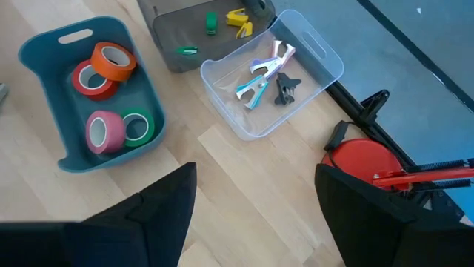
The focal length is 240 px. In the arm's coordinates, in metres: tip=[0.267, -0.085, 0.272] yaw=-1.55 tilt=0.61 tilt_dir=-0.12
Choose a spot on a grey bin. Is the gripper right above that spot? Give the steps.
Grey bin: at (171, 33)
Where the gripper would land: (224, 187)
Offset right in the picture ≈ -0.103 m
Offset up in the picture ≈ 0.273 m
Picture right, in the arm's axes = (cos(yaw), sin(yaw)) = (cos(-1.55), sin(-1.55)) = (0.021, -1.000)
Picture up, in the arm's axes = (-sin(yaw), cos(yaw)) = (1.000, 0.021)
Move = offset right × picture right + offset up × picture up = -0.103 × (0.021, -1.000) + 0.273 × (1.000, 0.021) = (0.271, 0.109) m
Goal = tip + move = (0.267, -0.085) + (0.271, 0.109) = (0.538, 0.024) m
Length of the move = √(0.271² + 0.109²) = 0.292 m
Lined up (within 0.02 m)? 0.292 ≥ 0.02, so no
